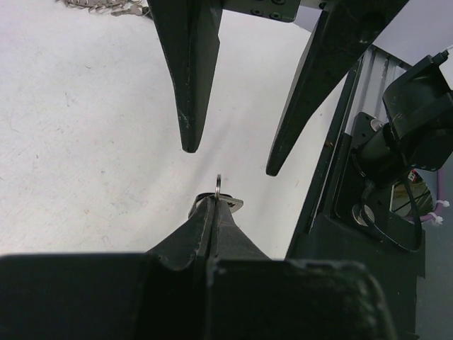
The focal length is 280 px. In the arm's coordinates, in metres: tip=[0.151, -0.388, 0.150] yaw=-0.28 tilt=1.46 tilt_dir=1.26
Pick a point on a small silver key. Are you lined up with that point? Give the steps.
Small silver key: at (136, 12)
Spot straight below the gripper: (182, 266)
Error right in the image ~ -0.109 m
Error up in the image ~ 0.361 m
Image right, in the arm's axes = (cos(yaw), sin(yaw)) = (cos(-0.28), sin(-0.28)) = (0.961, -0.276)
Image up, in the arm's axes = (-sin(yaw), cos(yaw)) = (0.276, 0.961)
Move = error right * image right + error up * image up = -0.109 * (0.961, -0.276) + 0.361 * (0.276, 0.961) = (-0.005, 0.377) m
Goal = tip + move = (0.151, -0.388) + (-0.005, 0.377) = (0.146, -0.011) m
Length of the move = sqrt((-0.005)**2 + 0.377**2) = 0.377 m
Lined up (within 0.02 m)? 0.377 >= 0.02, so no
